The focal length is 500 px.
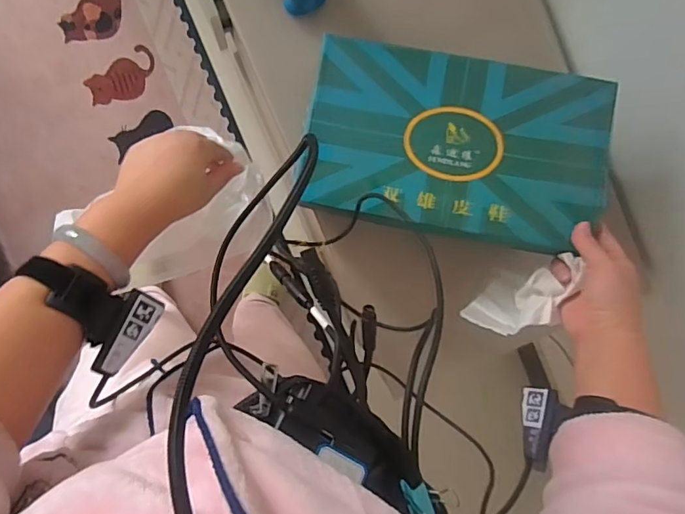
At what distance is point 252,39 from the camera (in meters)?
0.671

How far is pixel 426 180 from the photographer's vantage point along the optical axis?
0.569 metres

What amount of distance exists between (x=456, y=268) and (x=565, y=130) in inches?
12.34

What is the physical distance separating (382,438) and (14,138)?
4.138ft

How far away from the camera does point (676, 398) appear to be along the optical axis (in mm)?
797

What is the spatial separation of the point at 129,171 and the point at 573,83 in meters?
0.491

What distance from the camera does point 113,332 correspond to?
1.197ft

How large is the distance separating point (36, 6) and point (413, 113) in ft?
3.729

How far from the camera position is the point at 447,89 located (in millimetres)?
572

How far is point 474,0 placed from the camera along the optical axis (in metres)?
0.709

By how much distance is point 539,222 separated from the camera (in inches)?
22.42

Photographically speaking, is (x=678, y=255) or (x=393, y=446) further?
(x=678, y=255)

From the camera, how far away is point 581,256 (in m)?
0.567

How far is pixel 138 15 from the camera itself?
1.193 metres

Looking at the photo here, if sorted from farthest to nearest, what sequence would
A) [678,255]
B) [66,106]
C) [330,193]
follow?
1. [66,106]
2. [678,255]
3. [330,193]

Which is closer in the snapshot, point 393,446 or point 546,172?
point 393,446

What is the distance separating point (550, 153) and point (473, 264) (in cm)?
28.9

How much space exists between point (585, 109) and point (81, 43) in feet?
3.833

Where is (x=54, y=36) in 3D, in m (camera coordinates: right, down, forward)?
(-0.735, -0.565, 1.152)

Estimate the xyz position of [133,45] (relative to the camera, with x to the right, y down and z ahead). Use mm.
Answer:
(-542, -550, 1199)

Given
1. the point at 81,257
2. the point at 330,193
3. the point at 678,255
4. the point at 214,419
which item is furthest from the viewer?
the point at 678,255

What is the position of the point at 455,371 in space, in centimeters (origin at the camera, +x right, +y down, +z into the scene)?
(17.4, 18.1, 84.3)

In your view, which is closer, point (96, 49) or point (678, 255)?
point (678, 255)
